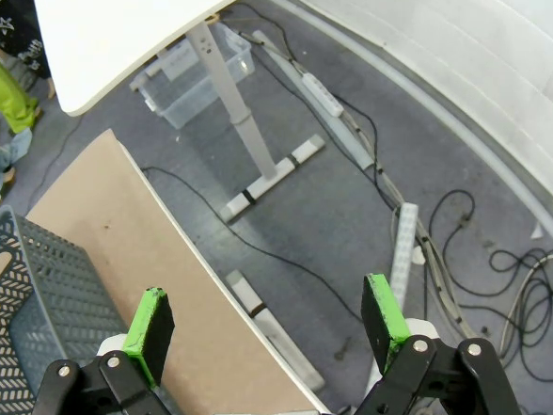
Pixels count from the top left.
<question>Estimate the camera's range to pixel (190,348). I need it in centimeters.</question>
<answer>31.8 cm</answer>
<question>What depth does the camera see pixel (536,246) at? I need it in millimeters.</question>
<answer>1040 mm</answer>
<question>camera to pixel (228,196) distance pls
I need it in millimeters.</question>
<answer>1402 mm</answer>
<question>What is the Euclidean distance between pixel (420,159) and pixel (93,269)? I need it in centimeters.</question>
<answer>122.5 cm</answer>
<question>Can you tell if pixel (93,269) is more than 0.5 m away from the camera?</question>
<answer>No</answer>
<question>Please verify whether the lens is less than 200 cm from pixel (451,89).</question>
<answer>Yes</answer>
